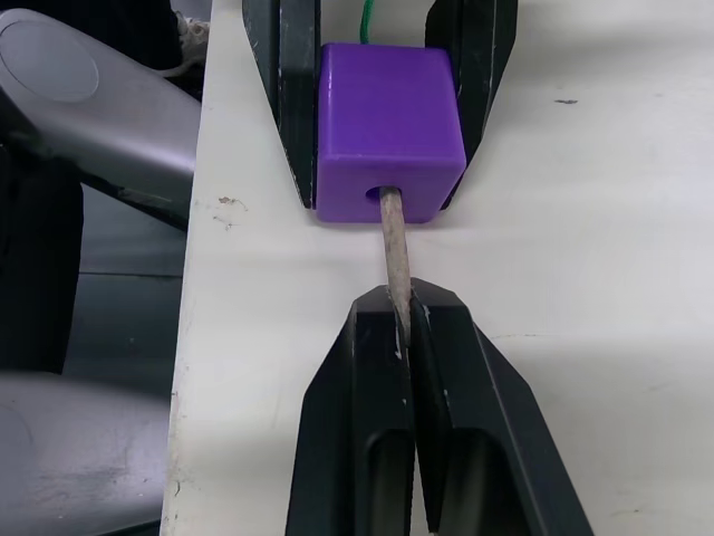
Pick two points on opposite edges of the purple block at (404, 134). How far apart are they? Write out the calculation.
Real size ≈ 3.0 cm
Edge pixels: (317, 132), (461, 136)
Apparent size = √((461 - 317)² + (136 - 132)²) = 144 px
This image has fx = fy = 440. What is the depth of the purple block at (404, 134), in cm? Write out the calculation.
Distance from the camera = focal length · real size / apparent size = 440 · 3.0 / 144 = 9.2 cm
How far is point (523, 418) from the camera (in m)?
0.06
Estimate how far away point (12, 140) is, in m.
0.26
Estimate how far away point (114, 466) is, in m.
0.23
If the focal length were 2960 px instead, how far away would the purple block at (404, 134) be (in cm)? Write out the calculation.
Distance from the camera = focal length · real size / apparent size = 2960 · 3.0 / 144 = 61.7 cm
